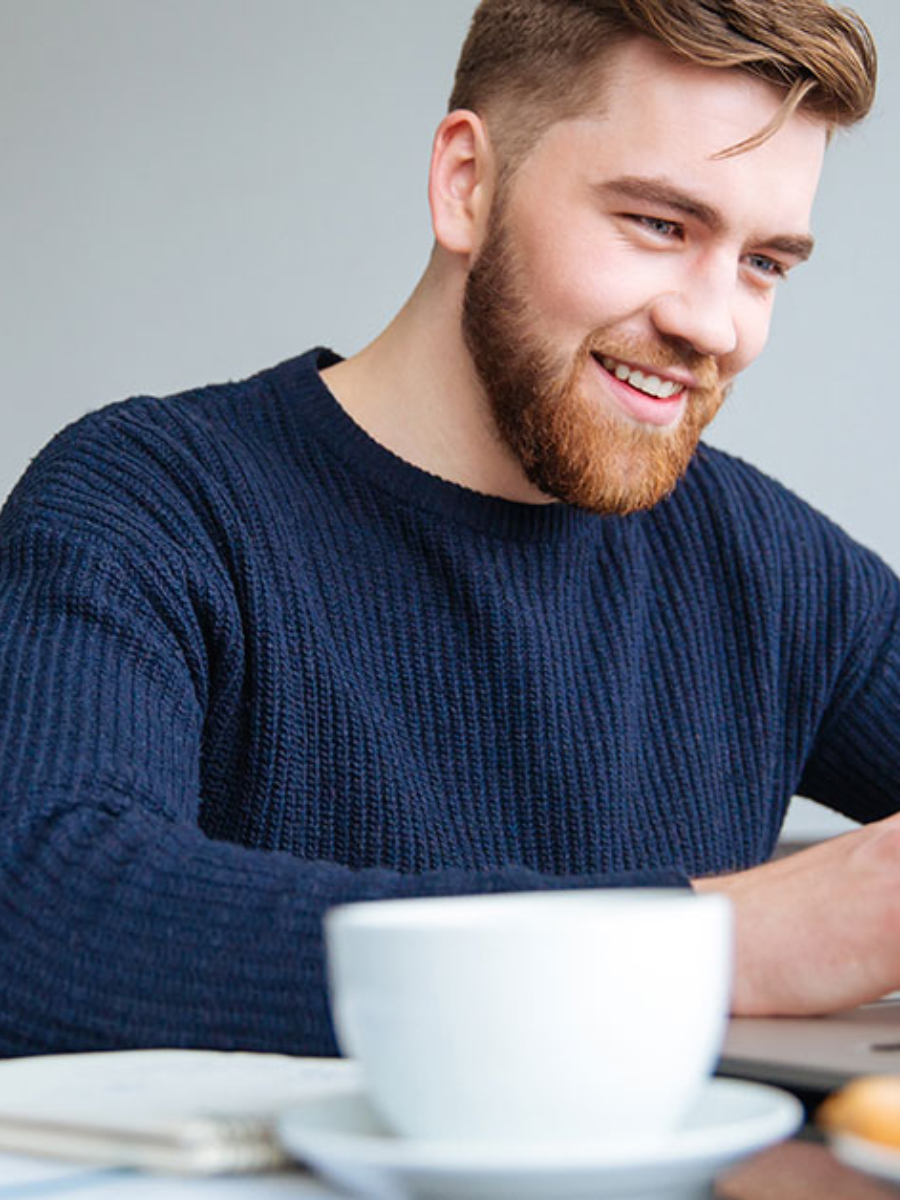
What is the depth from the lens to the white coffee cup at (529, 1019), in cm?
46.9
